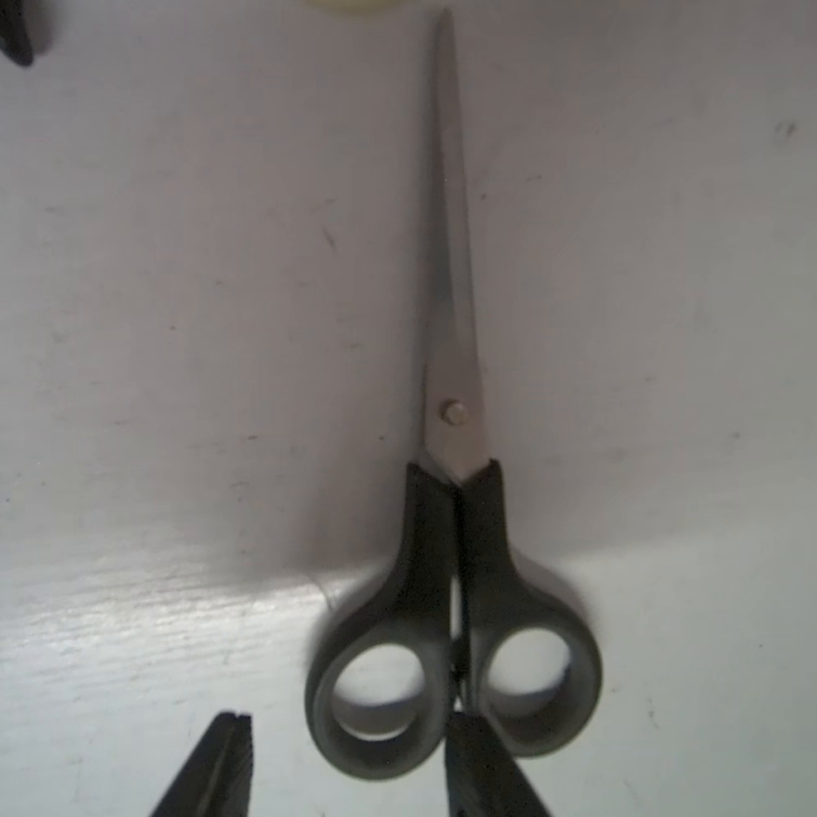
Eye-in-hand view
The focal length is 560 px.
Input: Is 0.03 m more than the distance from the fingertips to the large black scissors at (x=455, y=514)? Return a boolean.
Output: false
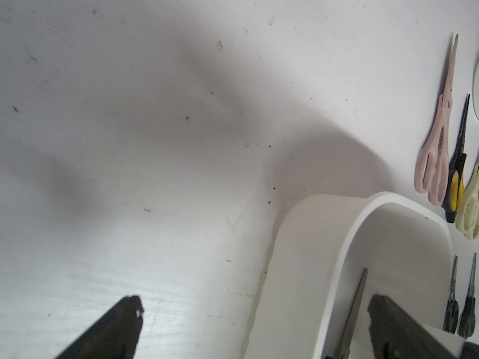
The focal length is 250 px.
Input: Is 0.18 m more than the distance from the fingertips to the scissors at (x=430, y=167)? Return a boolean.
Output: false
